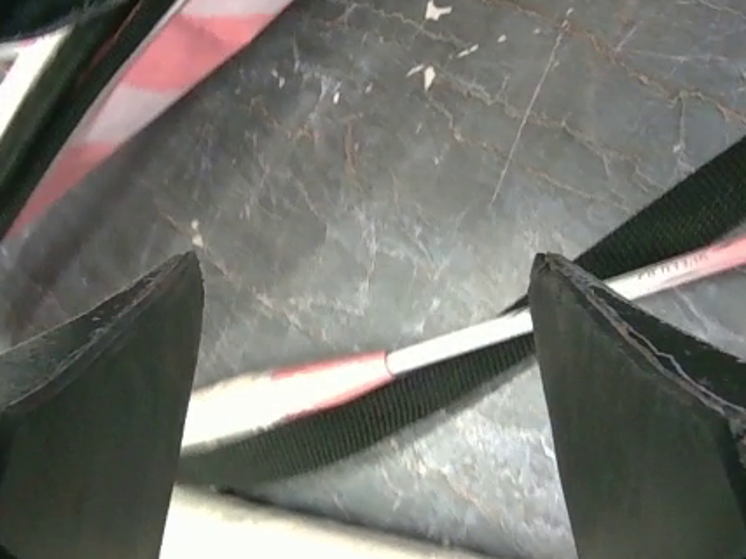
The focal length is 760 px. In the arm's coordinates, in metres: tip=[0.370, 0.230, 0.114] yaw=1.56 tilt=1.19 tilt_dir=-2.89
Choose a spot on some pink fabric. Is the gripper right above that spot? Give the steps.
Pink fabric: at (205, 34)
Spot straight below the gripper: (554, 301)
Error right in the picture ~ -0.126 m
Error up in the picture ~ 0.110 m
Picture right, in the arm's axes = (cos(yaw), sin(yaw)) = (cos(1.56), sin(1.56)) = (0.011, 1.000)
Picture up, in the arm's axes = (-sin(yaw), cos(yaw)) = (-1.000, 0.011)
Move = error right * picture right + error up * picture up = -0.126 * (0.011, 1.000) + 0.110 * (-1.000, 0.011) = (-0.111, -0.125) m
New position = tip + move = (0.370, 0.230) + (-0.111, -0.125) = (0.259, 0.105) m
Distance to move = sqrt((-0.111)**2 + (-0.125)**2) = 0.167 m
Lined up (within 0.02 m)? 0.167 >= 0.02, so no
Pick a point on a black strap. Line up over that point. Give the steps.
Black strap: at (724, 191)
Spot straight below the gripper: (554, 301)
Error right in the picture ~ 0.052 m
Error up in the picture ~ 0.029 m
Picture right, in the arm's axes = (cos(yaw), sin(yaw)) = (cos(1.56), sin(1.56)) = (0.011, 1.000)
Picture up, in the arm's axes = (-sin(yaw), cos(yaw)) = (-1.000, 0.011)
Move = error right * picture right + error up * picture up = 0.052 * (0.011, 1.000) + 0.029 * (-1.000, 0.011) = (-0.028, 0.052) m
New position = tip + move = (0.370, 0.230) + (-0.028, 0.052) = (0.342, 0.282) m
Distance to move = sqrt((-0.028)**2 + 0.052**2) = 0.059 m
Lined up before moving (within 0.02 m)? 0.059 >= 0.02, so no
